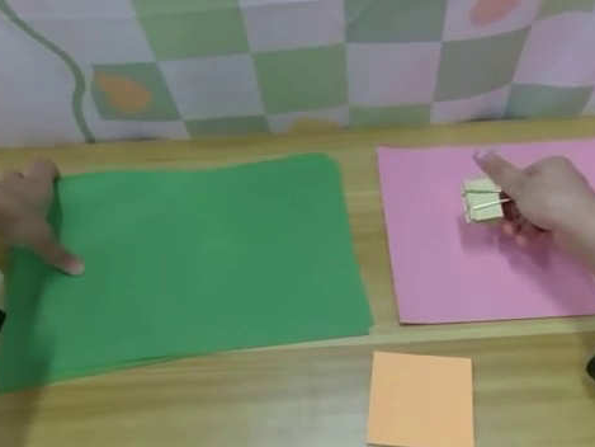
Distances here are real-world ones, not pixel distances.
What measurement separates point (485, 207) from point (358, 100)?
19.4 cm

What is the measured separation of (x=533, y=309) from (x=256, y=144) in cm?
33.5

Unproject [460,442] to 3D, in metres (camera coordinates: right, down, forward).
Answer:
(0.115, 0.171, 0.419)

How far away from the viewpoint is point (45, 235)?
1.689ft

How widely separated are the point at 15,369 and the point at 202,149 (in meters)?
0.300

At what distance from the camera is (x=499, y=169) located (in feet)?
1.578

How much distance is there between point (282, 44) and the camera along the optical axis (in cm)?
53.8

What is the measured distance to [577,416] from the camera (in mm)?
424

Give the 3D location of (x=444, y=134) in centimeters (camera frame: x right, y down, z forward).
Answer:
(15.3, -10.2, 61.9)

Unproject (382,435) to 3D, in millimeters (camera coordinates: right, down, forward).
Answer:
(61, 168, 429)

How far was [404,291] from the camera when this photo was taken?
0.503 meters

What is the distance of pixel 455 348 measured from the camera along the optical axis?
46.4 centimetres

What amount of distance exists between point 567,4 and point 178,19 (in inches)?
12.97

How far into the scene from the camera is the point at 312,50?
1.792 feet

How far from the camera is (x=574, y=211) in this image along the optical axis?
407 mm

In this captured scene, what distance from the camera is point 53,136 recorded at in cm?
64.6
